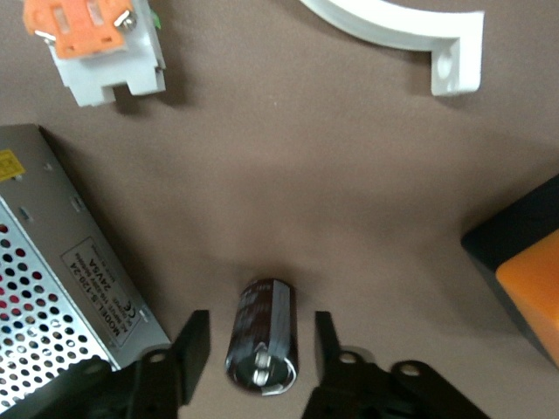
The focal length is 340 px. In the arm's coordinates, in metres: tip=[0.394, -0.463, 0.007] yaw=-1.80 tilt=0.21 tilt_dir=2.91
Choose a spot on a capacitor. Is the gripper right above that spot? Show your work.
Capacitor: pixel (262, 336)
Where the gripper would land: (261, 341)
Gap right in the picture ≈ 0.003 m
Gap up in the picture ≈ 0.023 m
Picture right, in the arm's axes = (cos(yaw), sin(yaw)) = (cos(-1.80), sin(-1.80)) = (-0.227, -0.974)
Picture up, in the arm's axes = (-sin(yaw), cos(yaw)) = (0.974, -0.227)
Move = gap right × picture right + gap up × picture up = 0.003 × (-0.227, -0.974) + 0.023 × (0.974, -0.227) = (0.022, -0.008) m
New position = tip + move = (0.394, -0.463) + (0.022, -0.008) = (0.416, -0.471) m
Length of the move = √(0.022² + (-0.008)²) = 0.023 m
Lined up (within 0.02 m)? 0.023 ≥ 0.02, so no
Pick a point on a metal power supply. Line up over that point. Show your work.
Metal power supply: pixel (52, 279)
Where the gripper would land: (261, 341)
Gap right in the picture ≈ -0.077 m
Gap up in the picture ≈ 0.047 m
Picture right, in the arm's axes = (cos(yaw), sin(yaw)) = (cos(-1.80), sin(-1.80)) = (-0.227, -0.974)
Picture up, in the arm's axes = (-sin(yaw), cos(yaw)) = (0.974, -0.227)
Move = gap right × picture right + gap up × picture up = -0.077 × (-0.227, -0.974) + 0.047 × (0.974, -0.227) = (0.063, 0.064) m
New position = tip + move = (0.394, -0.463) + (0.063, 0.064) = (0.457, -0.399) m
Length of the move = √(0.063² + 0.064²) = 0.090 m
Lined up to begin with (within 0.02 m)? 0.090 ≥ 0.02, so no
